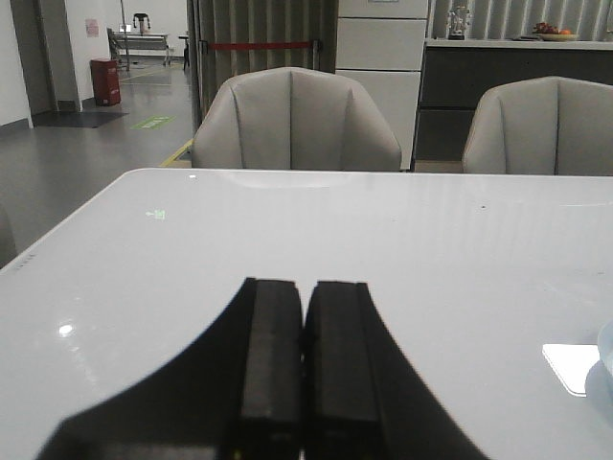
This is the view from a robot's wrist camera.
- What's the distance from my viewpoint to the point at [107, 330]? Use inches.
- ~17.0 in.
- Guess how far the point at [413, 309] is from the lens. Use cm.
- ~47.3 cm.
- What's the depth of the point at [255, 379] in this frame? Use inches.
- ~3.1 in.
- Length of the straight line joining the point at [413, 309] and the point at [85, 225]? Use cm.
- ~46.4 cm.
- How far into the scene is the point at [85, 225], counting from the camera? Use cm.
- ~66.2 cm.
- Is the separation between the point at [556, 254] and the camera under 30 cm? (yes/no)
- No.
